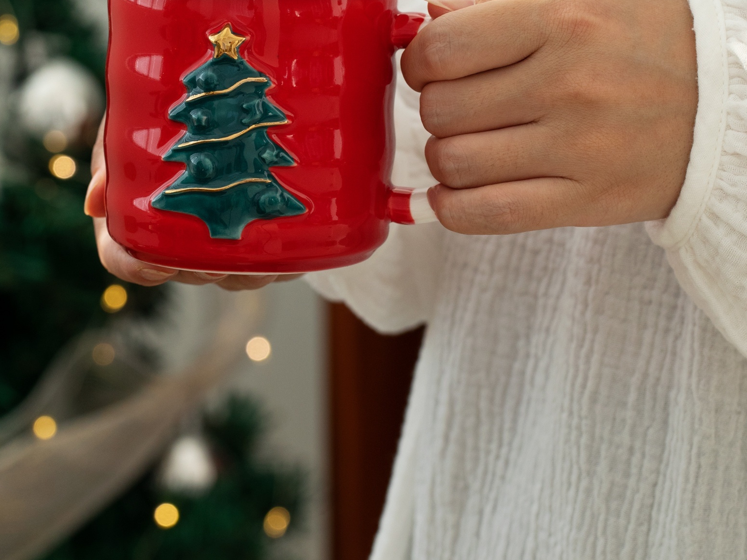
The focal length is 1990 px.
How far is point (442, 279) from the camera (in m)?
0.716
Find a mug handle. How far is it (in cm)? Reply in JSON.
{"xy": [395, 196], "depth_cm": 61.0}
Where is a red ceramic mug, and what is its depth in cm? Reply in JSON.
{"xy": [254, 103], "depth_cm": 56.7}
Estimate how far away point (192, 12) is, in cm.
56.6
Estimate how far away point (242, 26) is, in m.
0.563
